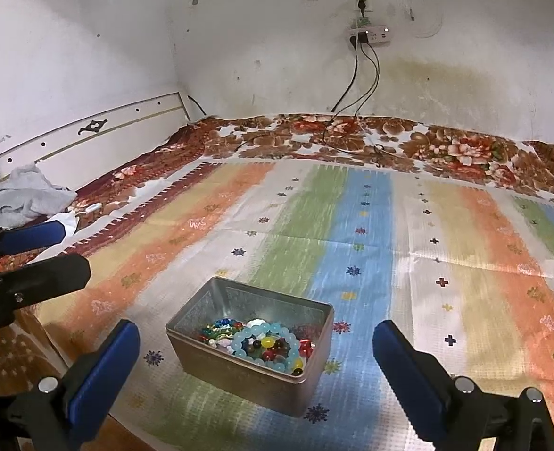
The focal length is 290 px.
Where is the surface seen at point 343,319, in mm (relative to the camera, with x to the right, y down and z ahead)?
(83, 114, 338)

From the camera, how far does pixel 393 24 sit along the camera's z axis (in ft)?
3.00

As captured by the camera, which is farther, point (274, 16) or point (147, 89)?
point (147, 89)

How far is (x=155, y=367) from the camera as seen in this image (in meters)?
0.28

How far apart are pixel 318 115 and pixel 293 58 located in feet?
0.97

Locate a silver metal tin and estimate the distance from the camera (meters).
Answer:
[211, 363], 0.238 meters

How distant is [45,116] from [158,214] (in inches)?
27.49

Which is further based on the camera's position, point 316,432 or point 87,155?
point 87,155

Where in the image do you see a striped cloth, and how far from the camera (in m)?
(470, 278), 0.379 m

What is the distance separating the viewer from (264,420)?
0.23 metres

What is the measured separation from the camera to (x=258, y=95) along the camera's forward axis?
1.31m

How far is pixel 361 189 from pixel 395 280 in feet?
1.09

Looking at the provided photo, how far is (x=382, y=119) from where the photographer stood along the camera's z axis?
109.9 cm

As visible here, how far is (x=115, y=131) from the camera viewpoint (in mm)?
1042

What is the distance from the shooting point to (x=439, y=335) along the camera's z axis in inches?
11.56

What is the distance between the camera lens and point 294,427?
21.7 cm

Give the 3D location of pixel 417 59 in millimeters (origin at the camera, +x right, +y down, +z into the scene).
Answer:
(588, -693, 956)

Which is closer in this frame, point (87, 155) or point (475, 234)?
point (475, 234)

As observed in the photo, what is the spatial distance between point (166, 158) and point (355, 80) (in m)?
0.85
